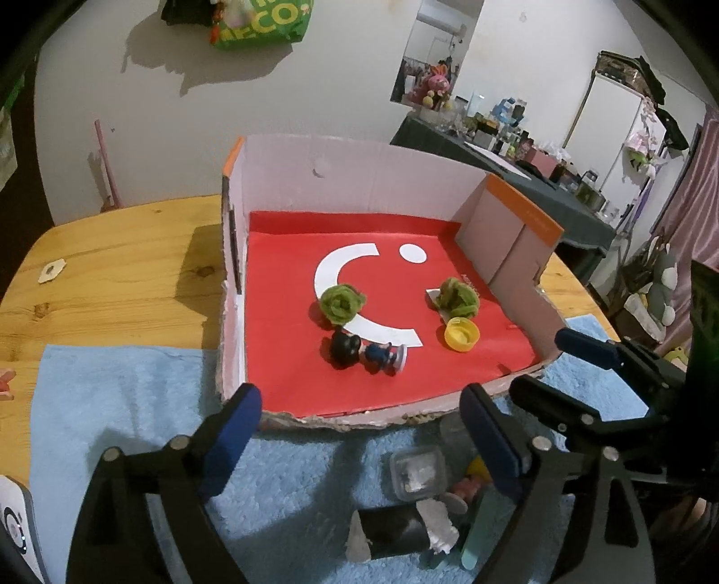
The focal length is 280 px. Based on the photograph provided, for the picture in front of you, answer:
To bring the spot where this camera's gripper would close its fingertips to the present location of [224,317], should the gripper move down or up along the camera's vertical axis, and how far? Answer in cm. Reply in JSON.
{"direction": "up", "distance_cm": 3.2}

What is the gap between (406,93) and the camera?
910 millimetres

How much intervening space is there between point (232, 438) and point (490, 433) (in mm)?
83

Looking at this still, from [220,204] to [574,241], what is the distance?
52.22 inches

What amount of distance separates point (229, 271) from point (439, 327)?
0.175m

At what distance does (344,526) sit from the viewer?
121 millimetres

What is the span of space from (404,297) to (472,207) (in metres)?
0.162

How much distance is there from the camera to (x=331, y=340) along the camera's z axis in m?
0.200

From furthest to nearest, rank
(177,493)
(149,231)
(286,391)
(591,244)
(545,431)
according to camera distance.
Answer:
(591,244), (149,231), (545,431), (286,391), (177,493)

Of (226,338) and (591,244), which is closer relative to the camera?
(226,338)

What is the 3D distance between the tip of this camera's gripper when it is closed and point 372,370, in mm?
58

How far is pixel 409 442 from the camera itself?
163 millimetres

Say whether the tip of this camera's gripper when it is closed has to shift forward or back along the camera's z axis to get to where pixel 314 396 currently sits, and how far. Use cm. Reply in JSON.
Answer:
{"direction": "forward", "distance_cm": 3.6}

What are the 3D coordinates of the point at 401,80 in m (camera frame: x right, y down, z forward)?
(0.176, -0.992, 0.856)

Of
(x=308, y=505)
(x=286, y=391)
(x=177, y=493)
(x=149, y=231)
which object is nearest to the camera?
(x=177, y=493)

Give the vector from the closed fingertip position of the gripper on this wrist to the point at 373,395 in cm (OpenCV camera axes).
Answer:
(0.9, 2.0, 4.4)

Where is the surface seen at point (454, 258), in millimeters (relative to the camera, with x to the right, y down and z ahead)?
(113, -65, 312)

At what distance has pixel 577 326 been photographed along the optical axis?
295 mm

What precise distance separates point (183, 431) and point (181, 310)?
0.340 feet

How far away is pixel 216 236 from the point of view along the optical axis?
262 mm

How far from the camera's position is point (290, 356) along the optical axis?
0.183m

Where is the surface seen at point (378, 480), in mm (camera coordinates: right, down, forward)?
(11, 101, 143)

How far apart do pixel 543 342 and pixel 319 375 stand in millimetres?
209

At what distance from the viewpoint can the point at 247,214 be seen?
0.801ft

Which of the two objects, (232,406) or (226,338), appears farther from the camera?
(226,338)

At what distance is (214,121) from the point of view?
778 millimetres

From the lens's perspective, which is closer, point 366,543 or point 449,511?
point 366,543
